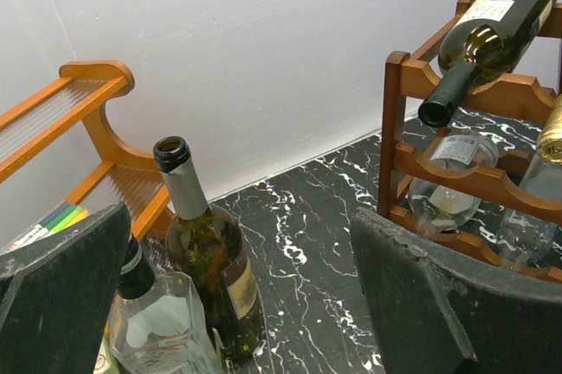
Input: Poking the wine rack at (487, 184) so it moves away from the image's vertical centre line: right or left side?
Output: Left.
Input: If this photo were printed mirror-reversed across a two-page spread, which page would the wine rack at (487, 184) be on, left or right?
Output: Left.
